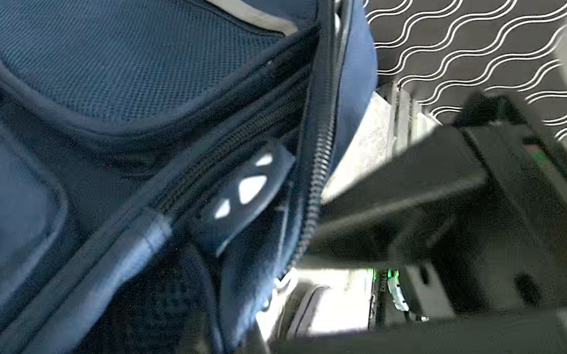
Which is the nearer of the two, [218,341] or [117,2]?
[218,341]

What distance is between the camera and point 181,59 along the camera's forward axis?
0.501 feet

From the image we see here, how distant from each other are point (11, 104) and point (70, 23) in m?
0.05

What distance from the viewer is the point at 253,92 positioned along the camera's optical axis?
143 millimetres

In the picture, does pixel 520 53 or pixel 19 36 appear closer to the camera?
pixel 19 36

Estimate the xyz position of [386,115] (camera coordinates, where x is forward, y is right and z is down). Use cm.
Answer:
(56.5, 15.2, -9.1)

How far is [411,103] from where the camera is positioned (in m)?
0.62

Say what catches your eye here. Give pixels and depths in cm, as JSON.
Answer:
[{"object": "main zip", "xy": [314, 177], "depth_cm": 11.2}]

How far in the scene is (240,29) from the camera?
0.521 ft

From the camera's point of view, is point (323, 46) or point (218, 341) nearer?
point (218, 341)

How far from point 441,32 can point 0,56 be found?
0.54 meters

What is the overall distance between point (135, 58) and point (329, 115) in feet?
0.32

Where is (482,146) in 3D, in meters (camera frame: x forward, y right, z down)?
(0.125, 0.063, -0.010)

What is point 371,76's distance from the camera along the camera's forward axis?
16.3 centimetres

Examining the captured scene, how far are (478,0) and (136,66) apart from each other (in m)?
0.48

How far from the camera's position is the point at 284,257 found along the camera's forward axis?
10.6 centimetres

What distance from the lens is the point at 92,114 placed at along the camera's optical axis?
0.14m

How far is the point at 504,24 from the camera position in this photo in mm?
492
